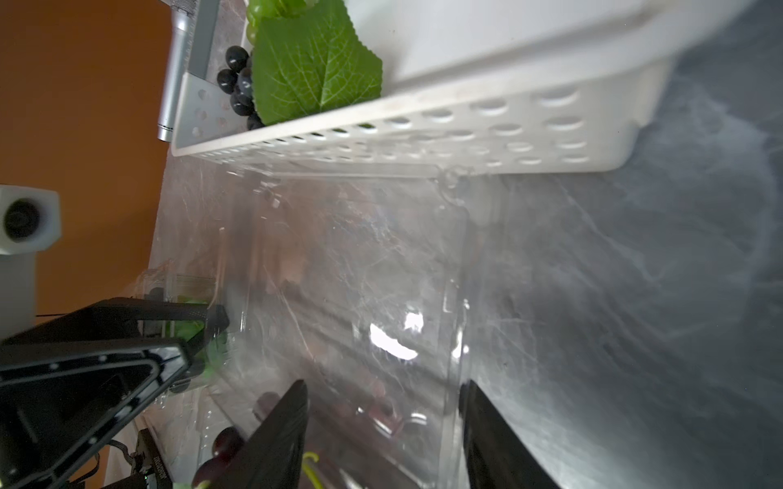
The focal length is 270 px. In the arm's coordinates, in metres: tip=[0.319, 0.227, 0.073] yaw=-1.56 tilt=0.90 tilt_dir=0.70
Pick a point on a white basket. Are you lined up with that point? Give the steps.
White basket: pixel (485, 94)
Going straight down, the gripper lands at: (460, 361)
Gap right in the picture ~ 0.046 m
Gap up in the picture ~ 0.076 m
Picture right, in the arm's axes = (cos(yaw), sin(yaw)) = (cos(-1.56), sin(-1.56)) = (0.011, -1.000)
Picture up, in the arm's axes = (-sin(yaw), cos(yaw)) = (1.000, 0.011)
Move = gap right * picture right + gap up * picture up = 0.046 * (0.011, -1.000) + 0.076 * (1.000, 0.011) = (0.077, -0.045) m
Target = tip + move = (0.319, 0.227) + (0.077, -0.045) = (0.396, 0.182) m
Length of the move = sqrt(0.077**2 + (-0.045)**2) = 0.089 m
Lined up (within 0.02 m)? 0.089 >= 0.02, so no
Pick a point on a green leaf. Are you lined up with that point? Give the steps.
Green leaf: pixel (316, 72)
Going straight down, the gripper lands at: (460, 361)
Gap right in the picture ~ -0.046 m
Gap up in the picture ~ 0.142 m
Picture right, in the arm's axes = (cos(yaw), sin(yaw)) = (cos(-1.56), sin(-1.56)) = (0.011, -1.000)
Picture up, in the arm's axes = (-sin(yaw), cos(yaw)) = (1.000, 0.011)
Move = gap right * picture right + gap up * picture up = -0.046 * (0.011, -1.000) + 0.142 * (1.000, 0.011) = (0.141, 0.048) m
Target = tip + move = (0.319, 0.227) + (0.141, 0.048) = (0.460, 0.275) m
Length of the move = sqrt(0.141**2 + 0.048**2) = 0.149 m
Lined up (within 0.02 m)? 0.149 >= 0.02, so no
